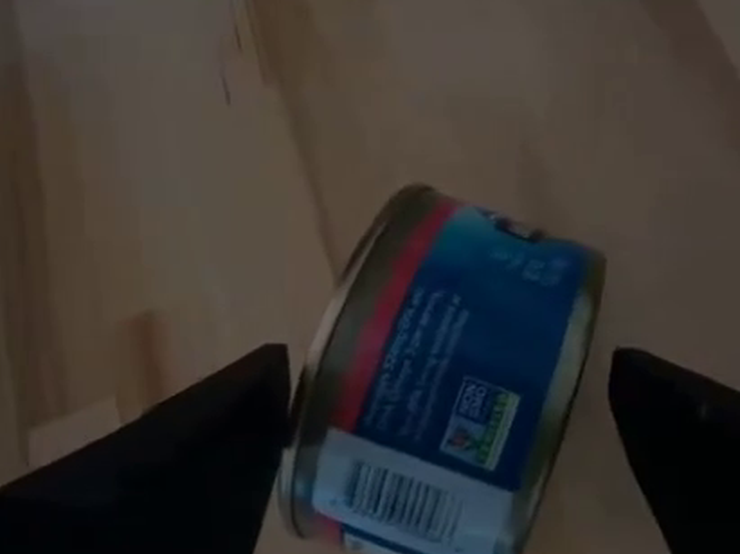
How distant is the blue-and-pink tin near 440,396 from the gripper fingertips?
Measured at the fingertips, my distance to the blue-and-pink tin near 440,396 is 0.012 m.

